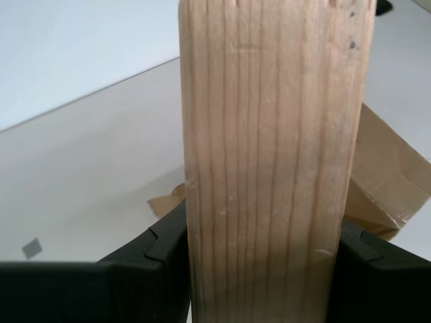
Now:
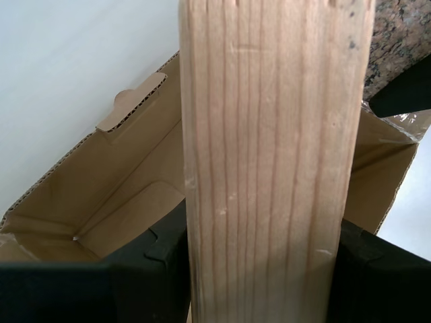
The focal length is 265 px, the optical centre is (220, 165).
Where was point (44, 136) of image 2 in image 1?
[179, 154]
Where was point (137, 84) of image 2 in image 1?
hidden
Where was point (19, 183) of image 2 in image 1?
[160, 176]
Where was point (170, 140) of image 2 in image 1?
hidden
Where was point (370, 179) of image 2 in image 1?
hidden
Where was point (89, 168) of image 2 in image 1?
hidden
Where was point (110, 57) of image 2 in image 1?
hidden
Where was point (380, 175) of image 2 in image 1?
hidden
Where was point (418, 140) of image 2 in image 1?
[400, 228]
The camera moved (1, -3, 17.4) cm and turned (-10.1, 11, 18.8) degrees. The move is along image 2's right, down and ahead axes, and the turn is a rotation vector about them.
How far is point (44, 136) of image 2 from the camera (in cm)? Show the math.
Same point in image 1: (179, 154)
Lens distortion: small
Without the rotation = (179, 154) rotated by (10.1, -11, -18.8) degrees = (115, 129)
Shift in x = 115 - 44 = 71 px
Pixels from centre = 115 - 220 = -105 px
Depth = (focal length * move right - pixels from centre * move ahead) / shift = (265 * 1 - (-105) * 17.4) / 71 = (265 - (-1827)) / 71 = 2092 / 71 = 29.5 cm
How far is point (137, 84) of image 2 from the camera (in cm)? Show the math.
Same point in image 1: hidden, so can't triangulate
Depth by eye ≈ 32.0 cm
